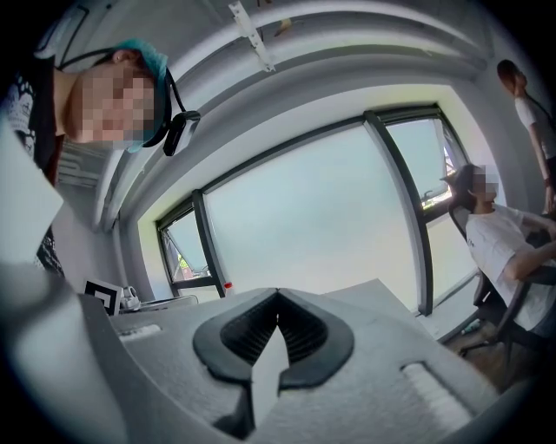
* **the spot at [336, 187]/the spot at [268, 173] closer to camera:** the spot at [336, 187]
* **further back: the spot at [327, 176] or the spot at [207, 181]:** the spot at [207, 181]
* **the spot at [377, 114] distance from lens:** 70.7 centimetres
* **3D dist the spot at [377, 114] to the spot at [207, 181]:** 154.1 centimetres
* **the spot at [257, 253] camera distance:** 106.2 centimetres
* **the spot at [373, 269] z-depth:** 82.7 centimetres
